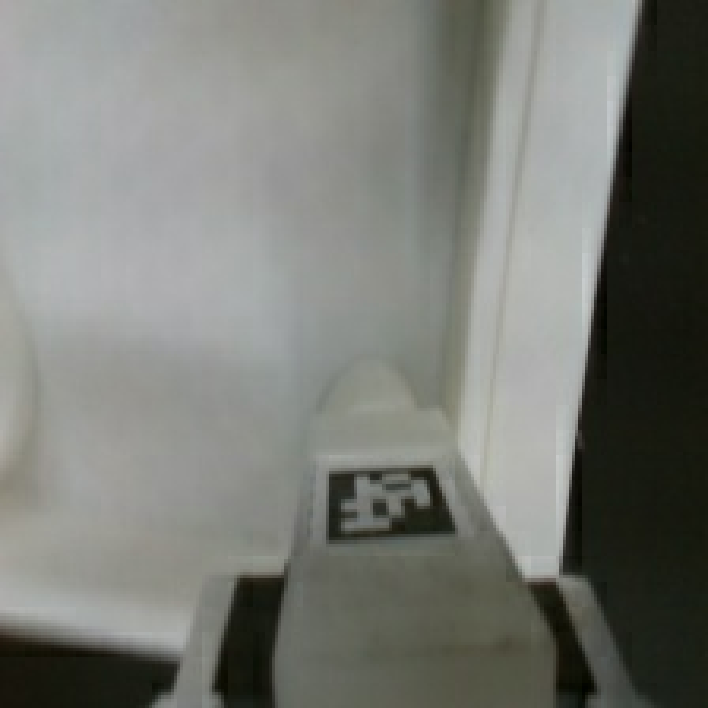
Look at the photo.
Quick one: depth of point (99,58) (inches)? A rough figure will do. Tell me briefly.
The camera depth at point (99,58) is 5 in.
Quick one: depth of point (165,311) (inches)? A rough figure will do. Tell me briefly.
The camera depth at point (165,311) is 6 in.
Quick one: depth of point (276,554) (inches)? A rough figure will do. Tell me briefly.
The camera depth at point (276,554) is 6 in.
